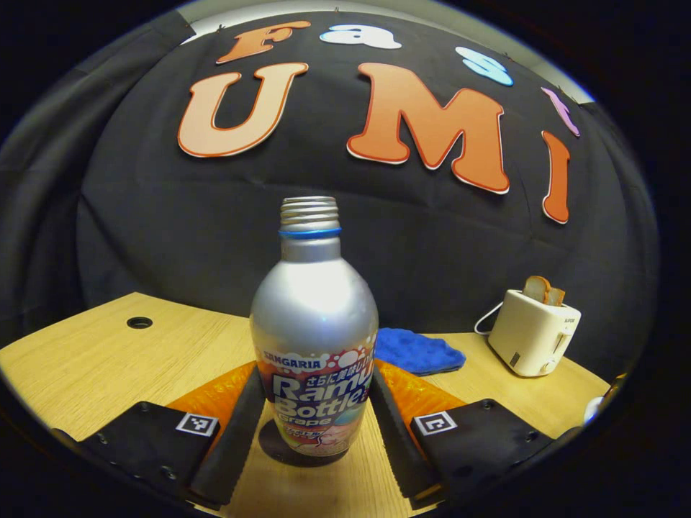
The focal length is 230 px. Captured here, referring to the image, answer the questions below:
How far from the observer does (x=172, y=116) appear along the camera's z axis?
0.346m

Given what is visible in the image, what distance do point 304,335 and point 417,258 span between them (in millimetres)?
407

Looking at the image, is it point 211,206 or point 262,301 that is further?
point 211,206

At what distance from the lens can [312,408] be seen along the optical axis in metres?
0.095

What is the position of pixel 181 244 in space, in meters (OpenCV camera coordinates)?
(-0.346, -0.038, 0.401)

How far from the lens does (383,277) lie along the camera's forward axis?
0.459 metres

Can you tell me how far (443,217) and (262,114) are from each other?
17.64 inches

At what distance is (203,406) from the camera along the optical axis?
0.232 feet

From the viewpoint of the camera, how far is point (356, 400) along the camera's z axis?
10.6 centimetres

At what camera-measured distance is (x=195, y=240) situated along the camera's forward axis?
40.4 centimetres

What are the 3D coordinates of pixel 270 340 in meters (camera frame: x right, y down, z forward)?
(-0.031, 0.040, 0.089)

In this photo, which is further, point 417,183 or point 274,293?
point 417,183

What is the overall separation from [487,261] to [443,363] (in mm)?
318

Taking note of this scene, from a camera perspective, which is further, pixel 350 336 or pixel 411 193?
pixel 411 193

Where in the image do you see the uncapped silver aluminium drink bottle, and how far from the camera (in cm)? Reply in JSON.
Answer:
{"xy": [314, 338], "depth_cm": 8.6}

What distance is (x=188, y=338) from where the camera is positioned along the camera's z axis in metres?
0.289

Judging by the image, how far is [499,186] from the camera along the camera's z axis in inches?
17.38

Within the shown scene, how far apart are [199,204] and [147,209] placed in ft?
0.497
